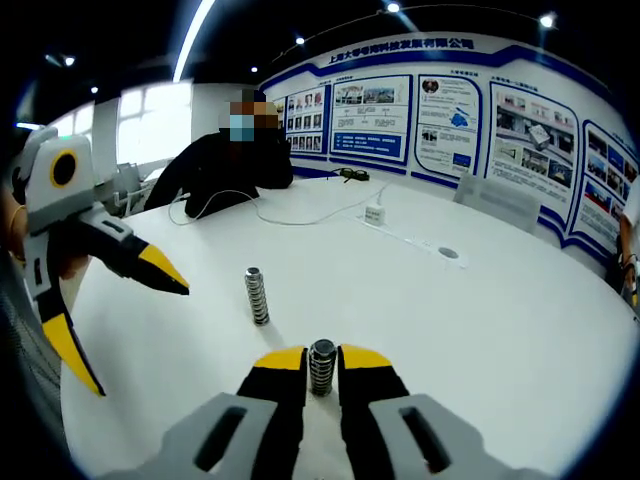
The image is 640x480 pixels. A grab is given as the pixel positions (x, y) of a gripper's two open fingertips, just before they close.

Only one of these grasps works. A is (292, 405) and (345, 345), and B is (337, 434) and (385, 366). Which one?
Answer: A

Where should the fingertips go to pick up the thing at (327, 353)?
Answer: [[304, 391], [337, 356]]

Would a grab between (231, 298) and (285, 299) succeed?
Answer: Yes

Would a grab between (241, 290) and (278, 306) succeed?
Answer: Yes

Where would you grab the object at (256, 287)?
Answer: [[238, 302], [276, 296]]

